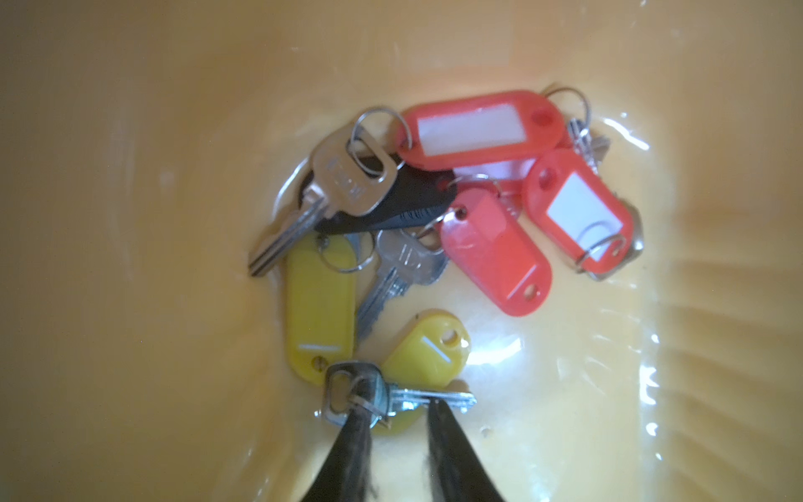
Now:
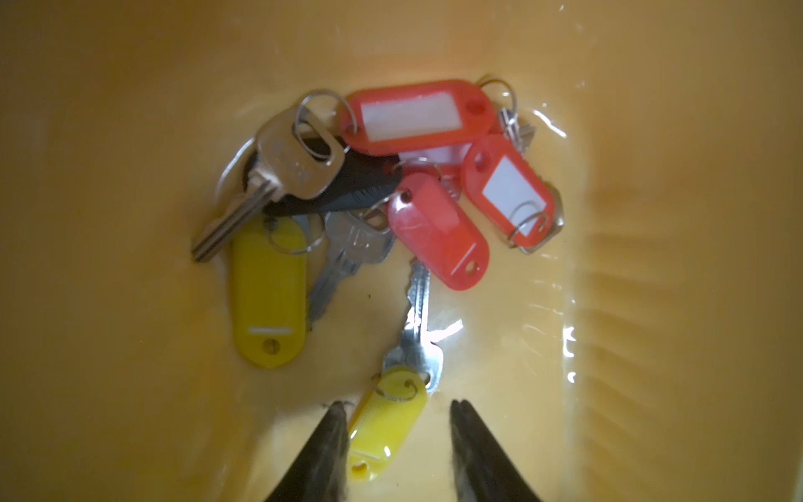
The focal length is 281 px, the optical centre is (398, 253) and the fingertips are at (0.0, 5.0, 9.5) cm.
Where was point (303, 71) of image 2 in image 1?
[361, 89]
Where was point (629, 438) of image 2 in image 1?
out of view
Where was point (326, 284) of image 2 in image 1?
[374, 303]
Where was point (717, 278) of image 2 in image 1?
out of view
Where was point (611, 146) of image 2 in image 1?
[711, 158]
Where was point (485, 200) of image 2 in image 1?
[549, 220]
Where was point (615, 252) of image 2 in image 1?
[710, 283]
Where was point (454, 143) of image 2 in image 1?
[516, 158]
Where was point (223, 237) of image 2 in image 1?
[277, 253]
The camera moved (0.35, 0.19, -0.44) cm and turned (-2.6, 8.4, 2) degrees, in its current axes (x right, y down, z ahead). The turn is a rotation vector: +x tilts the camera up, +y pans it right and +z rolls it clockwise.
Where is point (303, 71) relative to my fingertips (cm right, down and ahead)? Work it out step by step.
In image 1: (361, 89)
Lens distortion: small
Without the rotation = (361, 89) rotated by (2.6, -8.4, -2) degrees = (310, 68)
Shift in x = 310 - 303 = 7 px, too small to triangulate
Depth by eye: about 7.8 cm
Right of the camera: about -2.7 cm
Down from the camera: about -4.7 cm
Offset = (right, down, depth) - fingertips = (-2.7, -4.7, 7.8) - (0.0, 5.0, 9.5) = (-2.7, -9.7, -1.7) cm
Between the fingers? no
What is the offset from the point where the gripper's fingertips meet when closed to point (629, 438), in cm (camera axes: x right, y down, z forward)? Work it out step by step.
In image 1: out of view, so can't triangulate
Depth by eye: about 11.2 cm
Right of the camera: about 9.2 cm
Down from the camera: about 6.9 cm
Offset = (right, down, depth) - fingertips = (9.2, 6.9, 11.2) - (0.0, 5.0, 9.5) = (9.2, 1.9, 1.7) cm
Between the fingers? no
